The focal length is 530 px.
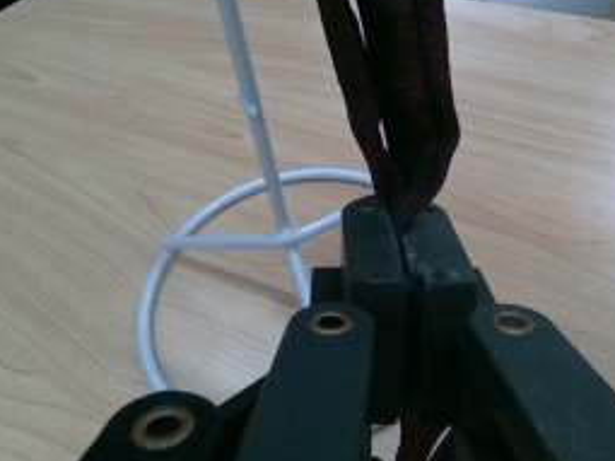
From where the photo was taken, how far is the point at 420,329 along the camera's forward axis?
80 millimetres

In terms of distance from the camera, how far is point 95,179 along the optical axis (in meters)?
0.291

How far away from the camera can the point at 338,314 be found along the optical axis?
0.074m

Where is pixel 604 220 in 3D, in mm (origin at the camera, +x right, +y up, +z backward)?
(129, 4, -218)

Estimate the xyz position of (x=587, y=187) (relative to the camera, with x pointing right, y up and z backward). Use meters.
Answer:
(0.129, 0.020, -0.231)

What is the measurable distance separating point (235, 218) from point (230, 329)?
60 mm

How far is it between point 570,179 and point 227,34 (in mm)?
174

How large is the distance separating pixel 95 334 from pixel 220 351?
5.6 centimetres

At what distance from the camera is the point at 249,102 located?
0.158 metres

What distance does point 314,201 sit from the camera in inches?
9.98

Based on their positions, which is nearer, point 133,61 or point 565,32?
point 565,32

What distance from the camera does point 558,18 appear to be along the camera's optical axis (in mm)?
324

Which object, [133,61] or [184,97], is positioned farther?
[133,61]

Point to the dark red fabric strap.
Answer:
(387,59)

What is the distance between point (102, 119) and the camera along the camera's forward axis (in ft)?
1.074

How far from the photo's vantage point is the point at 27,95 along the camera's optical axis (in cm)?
36.1

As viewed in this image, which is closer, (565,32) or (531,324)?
(531,324)

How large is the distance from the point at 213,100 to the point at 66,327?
0.518 feet
